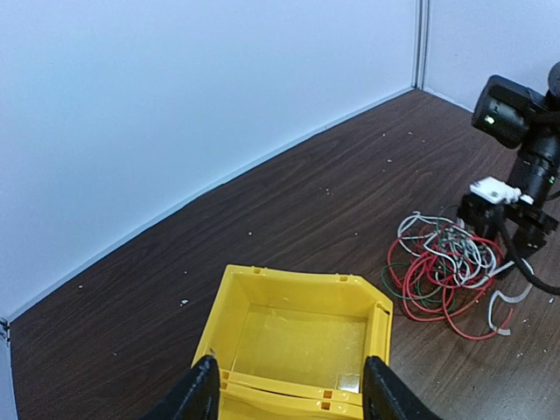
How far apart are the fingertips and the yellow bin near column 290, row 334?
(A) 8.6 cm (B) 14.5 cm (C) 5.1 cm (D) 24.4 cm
(D)
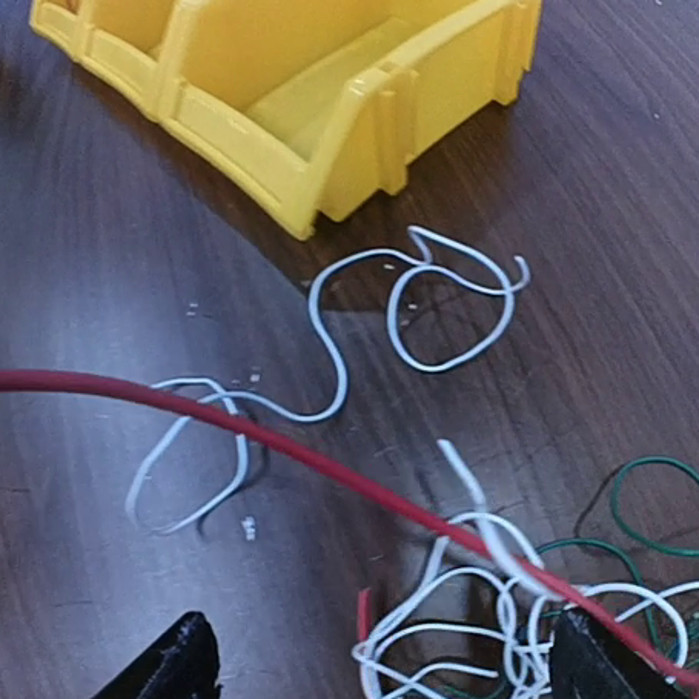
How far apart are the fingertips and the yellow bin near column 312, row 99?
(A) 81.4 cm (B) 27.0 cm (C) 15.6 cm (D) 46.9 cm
(B)
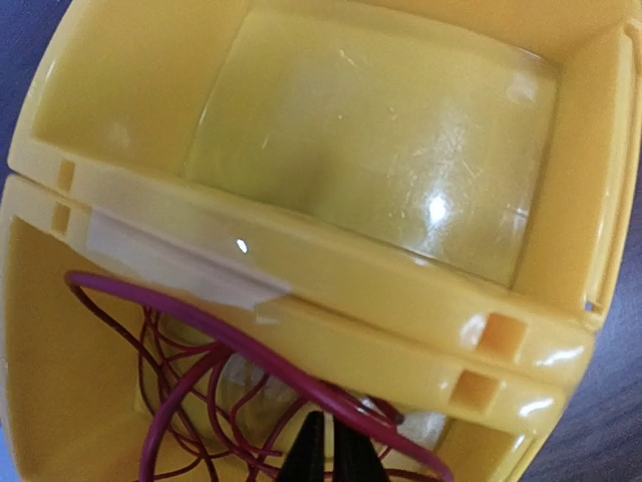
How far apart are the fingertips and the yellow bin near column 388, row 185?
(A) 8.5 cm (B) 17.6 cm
(A)
